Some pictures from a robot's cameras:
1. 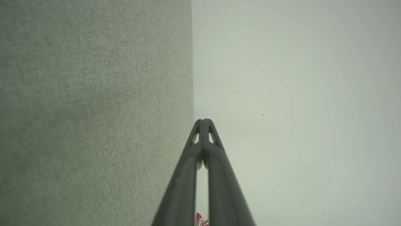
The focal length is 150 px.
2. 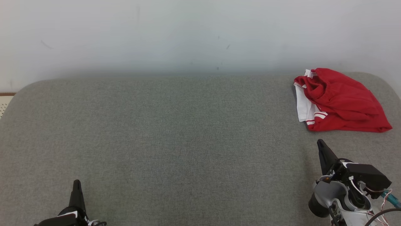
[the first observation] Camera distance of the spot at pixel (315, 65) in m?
about 0.440 m
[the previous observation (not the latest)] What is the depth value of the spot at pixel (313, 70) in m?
about 0.443 m
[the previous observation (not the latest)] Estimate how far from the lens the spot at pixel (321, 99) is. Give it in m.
about 0.449 m
